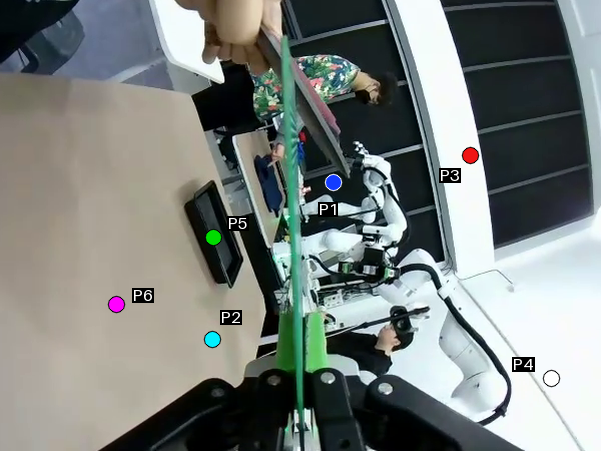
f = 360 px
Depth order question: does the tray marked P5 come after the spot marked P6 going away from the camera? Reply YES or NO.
YES.
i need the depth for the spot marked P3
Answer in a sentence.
The depth at the spot marked P3 is 4.27 meters.
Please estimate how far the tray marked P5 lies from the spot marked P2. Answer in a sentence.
The vector from the tray marked P5 to the spot marked P2 has a length of 0.20 meters.
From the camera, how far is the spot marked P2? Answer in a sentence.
Looking through the camera, the spot marked P2 is about 0.57 meters away.
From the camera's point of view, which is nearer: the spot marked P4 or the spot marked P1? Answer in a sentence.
Between the spot marked P4 and the spot marked P1, the lens is nearest to the spot marked P4.
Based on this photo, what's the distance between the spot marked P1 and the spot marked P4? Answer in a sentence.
The vector from the spot marked P1 to the spot marked P4 has a length of 3.39 meters.
